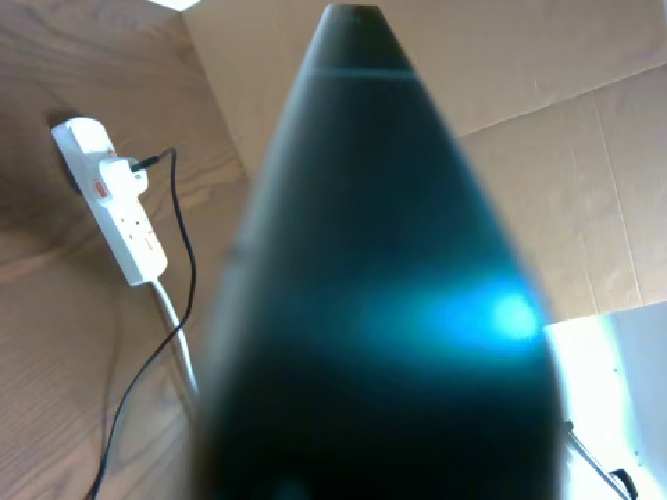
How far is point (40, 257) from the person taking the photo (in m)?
0.457

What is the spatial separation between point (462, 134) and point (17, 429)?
764mm

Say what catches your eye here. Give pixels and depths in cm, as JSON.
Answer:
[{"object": "cardboard sheet", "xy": [557, 167], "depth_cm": 79.7}, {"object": "socket", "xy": [113, 207], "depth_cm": 53.2}]

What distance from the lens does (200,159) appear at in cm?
80.0

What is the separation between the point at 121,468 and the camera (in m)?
0.477

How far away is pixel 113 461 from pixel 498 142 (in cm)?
75.3

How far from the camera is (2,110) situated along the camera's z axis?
1.520 ft

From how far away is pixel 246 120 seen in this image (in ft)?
3.027

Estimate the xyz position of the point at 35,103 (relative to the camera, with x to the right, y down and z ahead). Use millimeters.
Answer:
(-334, -164, 504)

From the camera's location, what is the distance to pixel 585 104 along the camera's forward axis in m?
0.754

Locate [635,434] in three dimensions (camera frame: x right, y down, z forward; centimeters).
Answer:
(245.9, 149.8, 360.6)

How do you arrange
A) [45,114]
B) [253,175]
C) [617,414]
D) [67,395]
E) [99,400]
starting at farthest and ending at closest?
[617,414], [253,175], [45,114], [99,400], [67,395]

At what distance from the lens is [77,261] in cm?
49.6

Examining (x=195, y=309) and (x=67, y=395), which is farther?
(x=195, y=309)

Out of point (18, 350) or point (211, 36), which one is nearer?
point (18, 350)

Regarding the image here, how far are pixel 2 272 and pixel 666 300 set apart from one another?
1004 mm

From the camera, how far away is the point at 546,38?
2.427ft

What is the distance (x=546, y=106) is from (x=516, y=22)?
14.8 centimetres
